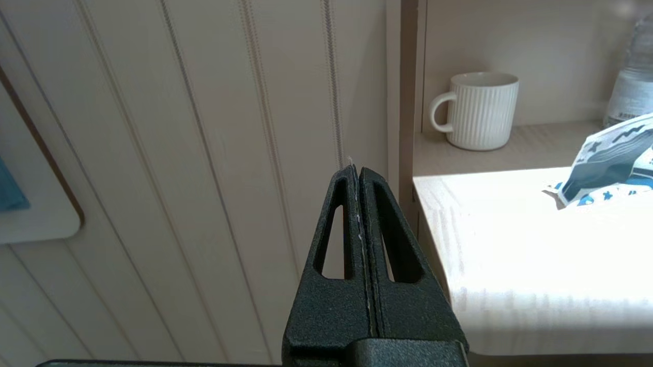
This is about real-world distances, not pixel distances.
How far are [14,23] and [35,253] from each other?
380mm

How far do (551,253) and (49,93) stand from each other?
25.83 inches

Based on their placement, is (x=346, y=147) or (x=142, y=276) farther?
(x=142, y=276)

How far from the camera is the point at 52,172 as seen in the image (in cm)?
50.6

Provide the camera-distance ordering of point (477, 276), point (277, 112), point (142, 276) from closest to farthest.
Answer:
point (477, 276)
point (277, 112)
point (142, 276)

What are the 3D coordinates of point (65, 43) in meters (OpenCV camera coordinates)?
(-0.351, -0.188, 0.453)

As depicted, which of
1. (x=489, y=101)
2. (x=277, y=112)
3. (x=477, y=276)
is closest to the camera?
(x=477, y=276)

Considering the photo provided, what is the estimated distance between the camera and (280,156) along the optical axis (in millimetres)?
540

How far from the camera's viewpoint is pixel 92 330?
2.322ft

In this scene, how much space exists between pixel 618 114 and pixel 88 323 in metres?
1.015

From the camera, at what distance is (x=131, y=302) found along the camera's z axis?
66.4 centimetres

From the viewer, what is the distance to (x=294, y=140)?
0.527 m

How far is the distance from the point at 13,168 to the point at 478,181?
660mm

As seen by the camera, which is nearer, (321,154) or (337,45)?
(337,45)

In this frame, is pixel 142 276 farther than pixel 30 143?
Yes

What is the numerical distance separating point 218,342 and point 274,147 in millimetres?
476

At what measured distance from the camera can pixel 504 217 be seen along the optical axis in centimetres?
35.2

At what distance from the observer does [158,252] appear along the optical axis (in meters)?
0.615

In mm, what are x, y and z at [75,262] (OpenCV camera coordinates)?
(-463, 147, 613)

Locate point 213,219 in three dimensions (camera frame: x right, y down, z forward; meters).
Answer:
(-0.200, 0.063, 0.593)

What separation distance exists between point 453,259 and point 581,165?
172 mm

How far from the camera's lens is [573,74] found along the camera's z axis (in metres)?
0.507

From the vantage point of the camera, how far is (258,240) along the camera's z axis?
0.615 meters
